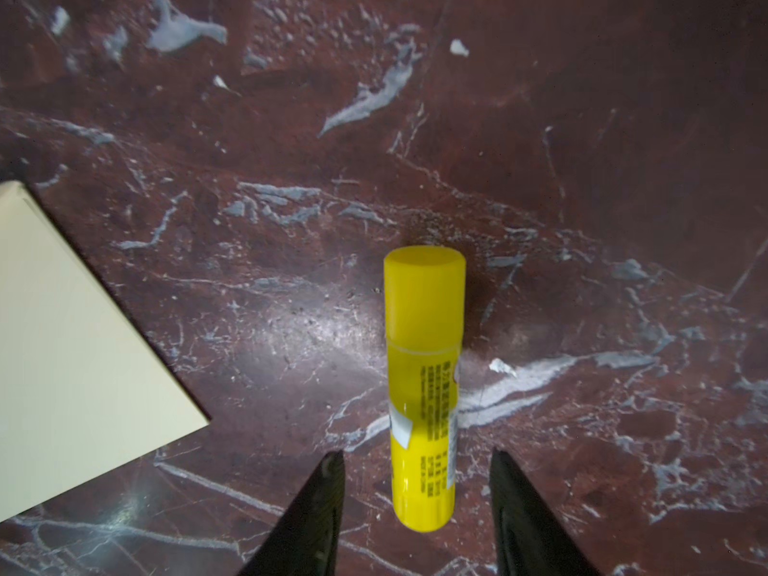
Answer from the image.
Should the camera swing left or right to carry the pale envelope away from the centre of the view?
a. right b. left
a
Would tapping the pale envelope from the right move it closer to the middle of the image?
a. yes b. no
b
